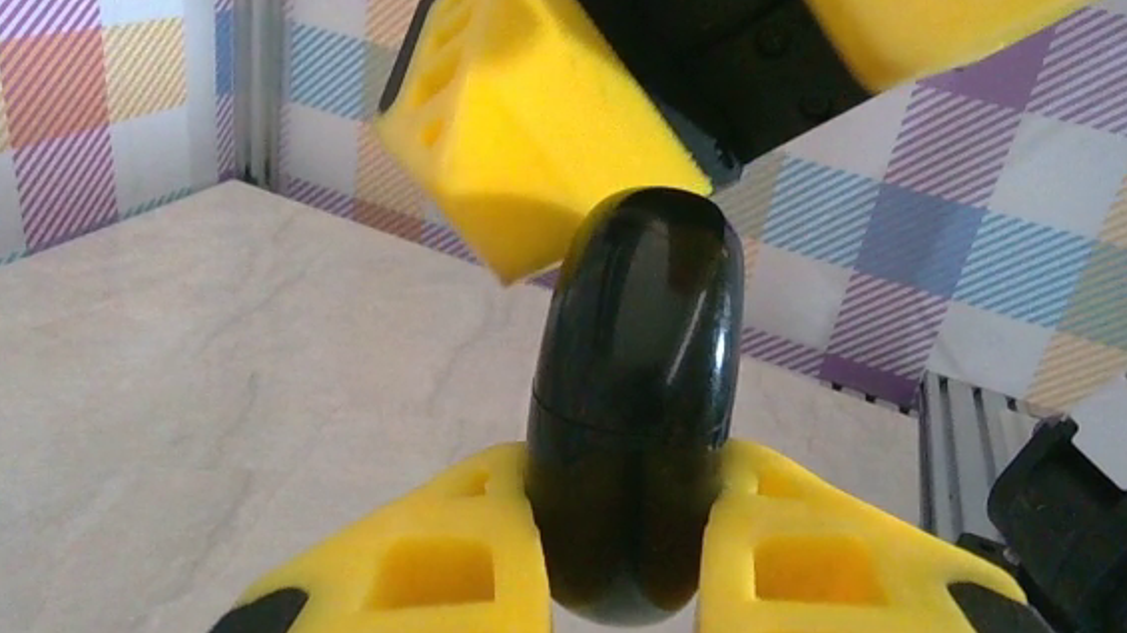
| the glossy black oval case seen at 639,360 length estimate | 44 millimeters |
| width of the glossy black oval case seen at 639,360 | 19 millimeters |
